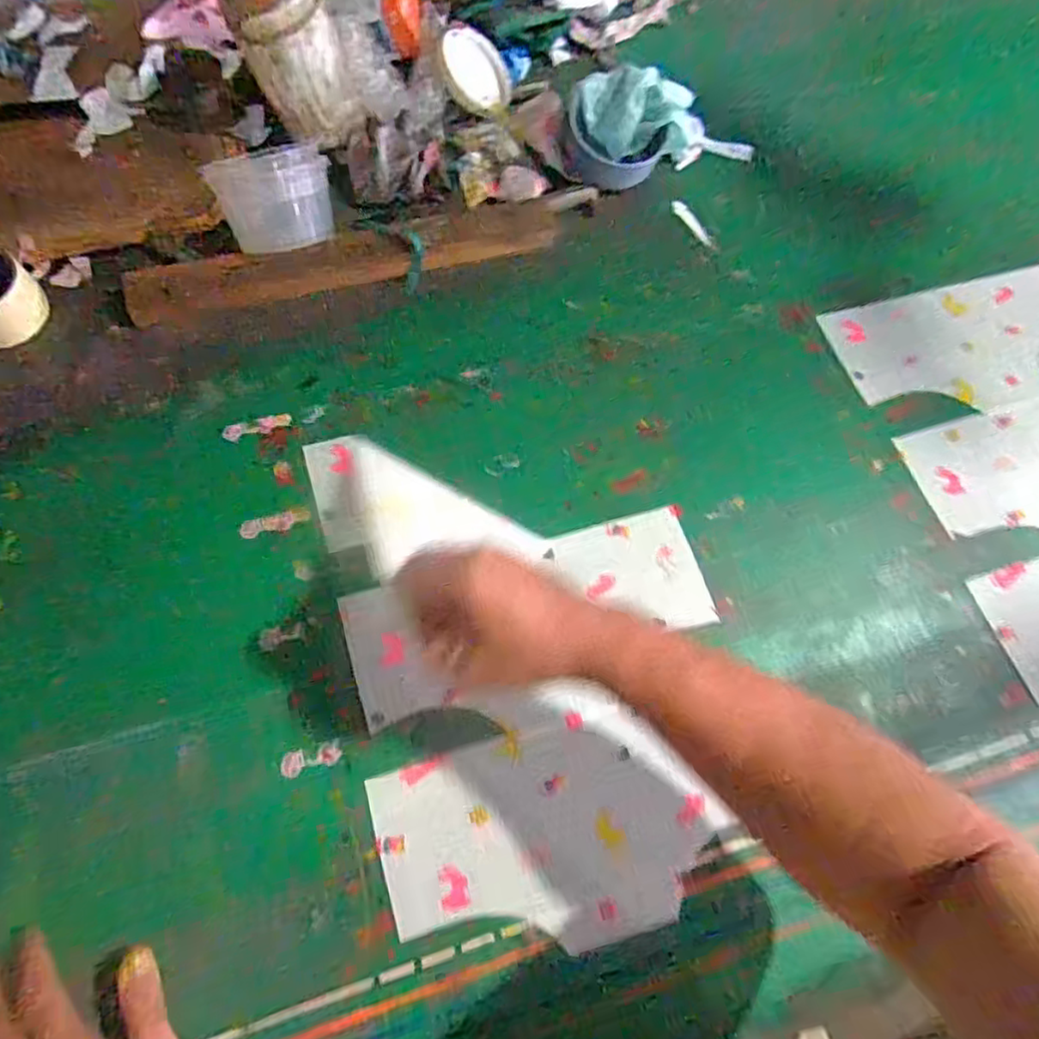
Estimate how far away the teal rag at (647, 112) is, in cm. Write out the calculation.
Edge pixels: (581, 130), (704, 130)
True span: about 13.8 cm
Span in the image = 704 - 581 = 123 px
Focal length: about 650 px
Depth = focal length * true span / span in the image = 650 * 13.8 / 123 = 72.9 cm
